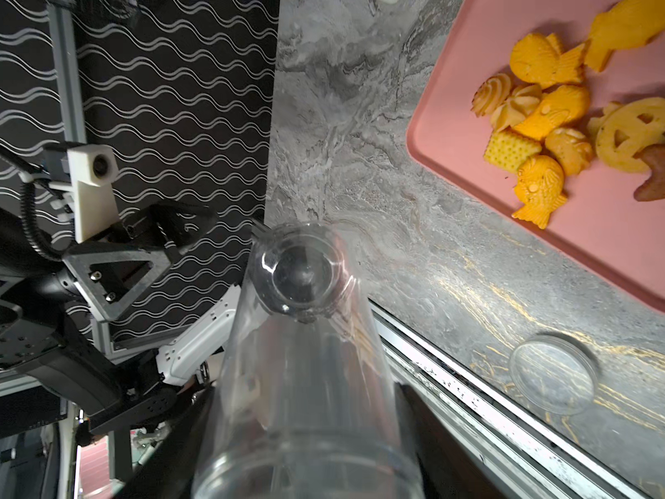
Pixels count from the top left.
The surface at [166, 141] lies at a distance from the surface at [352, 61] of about 438 mm.
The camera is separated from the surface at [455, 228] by 353 mm.
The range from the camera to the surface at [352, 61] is 451 mm.
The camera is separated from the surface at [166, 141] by 597 mm.
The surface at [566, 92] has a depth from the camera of 247 mm.
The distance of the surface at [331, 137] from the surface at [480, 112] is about 273 mm.
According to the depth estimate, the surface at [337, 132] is 495 mm from the camera.
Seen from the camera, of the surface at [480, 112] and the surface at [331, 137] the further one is the surface at [331, 137].
